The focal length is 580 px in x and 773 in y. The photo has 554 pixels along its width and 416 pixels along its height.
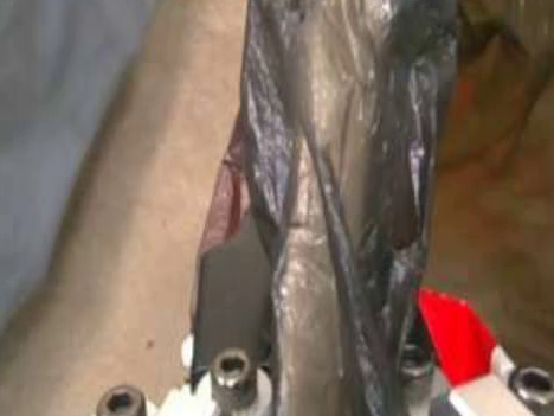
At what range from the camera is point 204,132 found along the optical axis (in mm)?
770

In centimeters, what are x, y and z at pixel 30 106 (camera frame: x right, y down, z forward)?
(-20.9, -6.4, 48.1)

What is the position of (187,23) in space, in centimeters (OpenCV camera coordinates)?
(-14.0, -21.4, 90.2)

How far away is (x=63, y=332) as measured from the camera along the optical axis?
1.988 feet

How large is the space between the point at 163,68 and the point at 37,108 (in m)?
0.365

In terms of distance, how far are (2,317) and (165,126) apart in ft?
1.206

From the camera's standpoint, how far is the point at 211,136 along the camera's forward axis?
76.7 centimetres

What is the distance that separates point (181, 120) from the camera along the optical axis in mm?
783

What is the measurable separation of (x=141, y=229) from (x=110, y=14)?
18.8cm

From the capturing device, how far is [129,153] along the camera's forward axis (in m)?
0.751

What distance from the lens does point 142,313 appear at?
0.619m

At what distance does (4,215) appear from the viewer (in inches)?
17.68

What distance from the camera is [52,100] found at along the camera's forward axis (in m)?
0.514

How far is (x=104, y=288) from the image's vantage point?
0.637 meters

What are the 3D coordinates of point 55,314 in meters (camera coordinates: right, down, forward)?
(-0.242, 0.088, 0.620)
